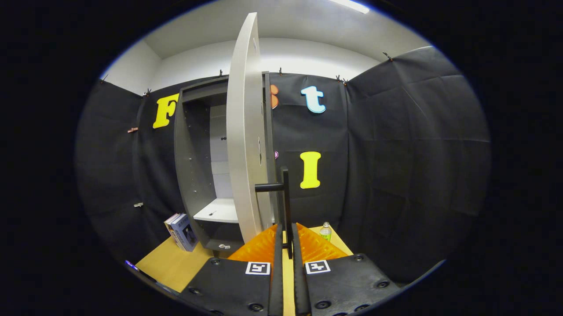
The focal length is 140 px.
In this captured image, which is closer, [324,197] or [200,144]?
[200,144]

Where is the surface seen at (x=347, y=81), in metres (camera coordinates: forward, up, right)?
(0.398, 0.334, 0.218)

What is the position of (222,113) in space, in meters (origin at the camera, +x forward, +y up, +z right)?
(0.243, 0.110, -0.122)

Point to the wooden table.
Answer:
[176,263]

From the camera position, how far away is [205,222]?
0.675 ft

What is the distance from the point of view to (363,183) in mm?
389

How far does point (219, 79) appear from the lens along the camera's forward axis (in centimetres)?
15.5

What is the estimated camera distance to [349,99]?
406 mm

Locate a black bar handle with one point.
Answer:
(286,197)

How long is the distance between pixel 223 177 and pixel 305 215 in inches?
11.73

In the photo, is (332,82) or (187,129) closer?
(187,129)

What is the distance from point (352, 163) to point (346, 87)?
0.997ft

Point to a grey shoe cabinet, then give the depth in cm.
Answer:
[193,166], 20.1 cm

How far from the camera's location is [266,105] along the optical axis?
0.166m

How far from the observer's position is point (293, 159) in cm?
40.5

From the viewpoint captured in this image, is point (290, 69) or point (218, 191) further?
point (290, 69)

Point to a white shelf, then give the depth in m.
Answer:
(217, 210), 0.203 m

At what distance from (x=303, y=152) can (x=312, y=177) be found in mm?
88

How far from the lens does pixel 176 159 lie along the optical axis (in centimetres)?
16.2

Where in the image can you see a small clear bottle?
(325, 231)

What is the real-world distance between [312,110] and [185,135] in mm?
339

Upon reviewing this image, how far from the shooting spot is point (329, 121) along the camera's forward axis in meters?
0.410
